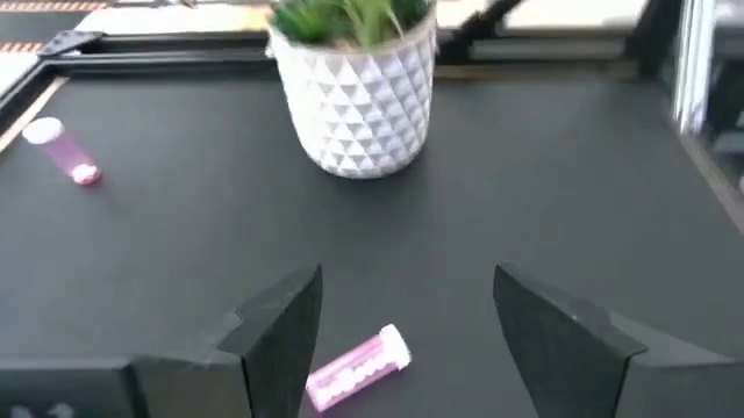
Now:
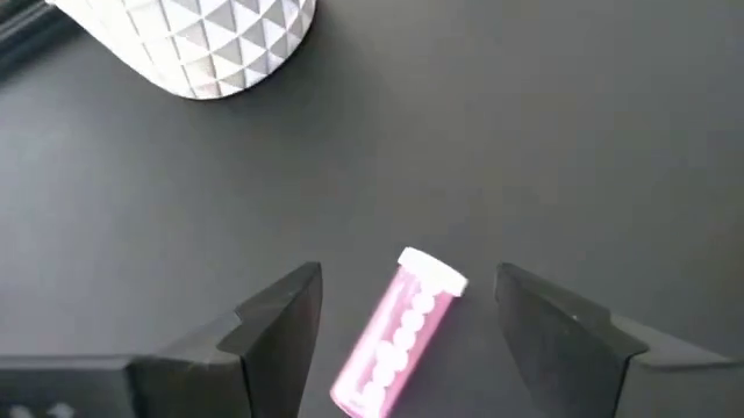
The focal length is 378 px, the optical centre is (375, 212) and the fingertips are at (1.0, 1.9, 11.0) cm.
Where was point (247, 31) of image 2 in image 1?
[381, 139]
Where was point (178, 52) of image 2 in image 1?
[333, 130]
